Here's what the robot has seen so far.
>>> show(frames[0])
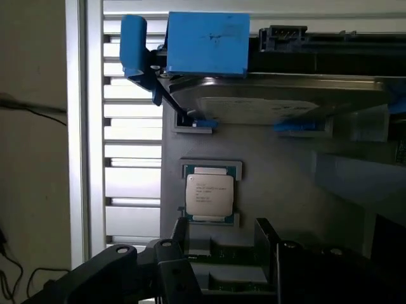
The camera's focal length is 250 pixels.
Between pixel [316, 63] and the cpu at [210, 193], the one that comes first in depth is pixel [316, 63].
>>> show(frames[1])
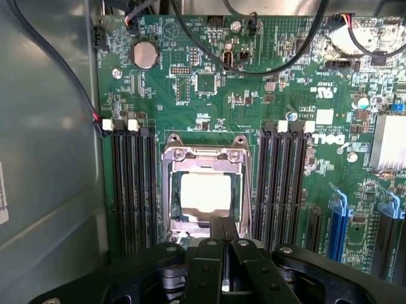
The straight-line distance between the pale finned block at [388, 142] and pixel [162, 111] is 7 inches.
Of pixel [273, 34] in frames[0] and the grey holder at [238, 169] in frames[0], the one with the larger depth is the grey holder at [238, 169] in frames[0].
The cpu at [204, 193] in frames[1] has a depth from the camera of 8 inches.
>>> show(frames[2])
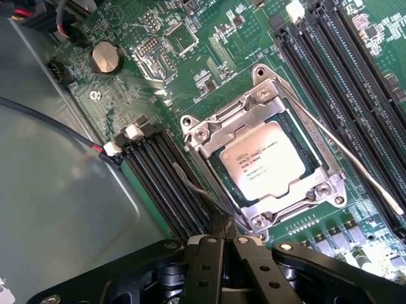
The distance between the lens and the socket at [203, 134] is 6 inches.
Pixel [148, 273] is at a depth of 4 inches.
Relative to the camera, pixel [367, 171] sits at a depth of 6 inches.
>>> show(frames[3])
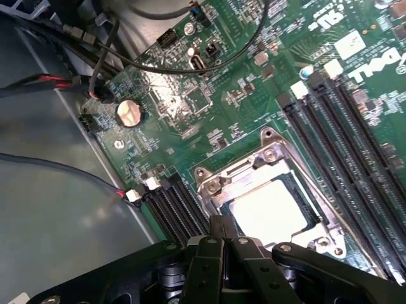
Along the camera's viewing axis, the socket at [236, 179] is 7 inches out.
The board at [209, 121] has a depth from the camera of 7 inches.
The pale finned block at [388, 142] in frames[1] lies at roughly 7 inches from the camera.
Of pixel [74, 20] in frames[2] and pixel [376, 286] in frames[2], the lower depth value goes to pixel [376, 286] in frames[2].
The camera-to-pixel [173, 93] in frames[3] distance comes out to 7 inches.
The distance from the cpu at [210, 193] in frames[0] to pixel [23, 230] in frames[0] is 51 inches.
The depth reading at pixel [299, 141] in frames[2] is 6 inches.
